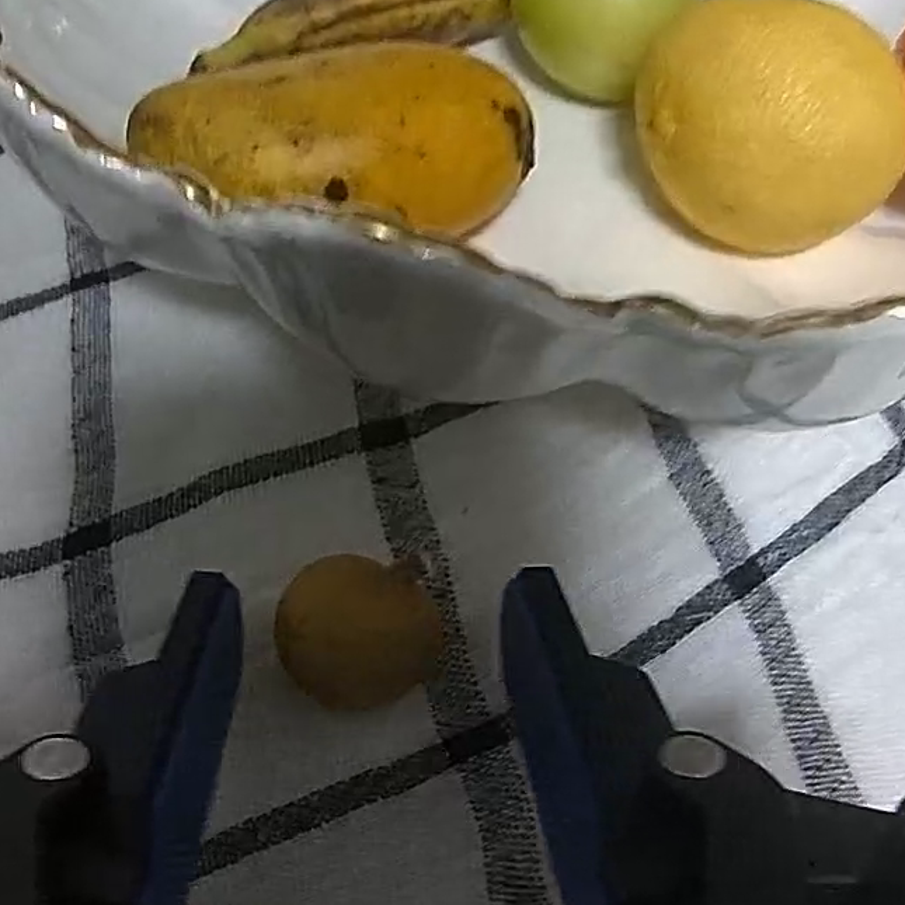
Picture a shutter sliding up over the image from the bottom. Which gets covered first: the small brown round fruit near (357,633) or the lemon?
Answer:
the small brown round fruit
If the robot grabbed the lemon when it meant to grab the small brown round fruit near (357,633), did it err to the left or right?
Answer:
right
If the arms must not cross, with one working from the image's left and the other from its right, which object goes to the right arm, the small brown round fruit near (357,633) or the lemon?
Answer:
the lemon
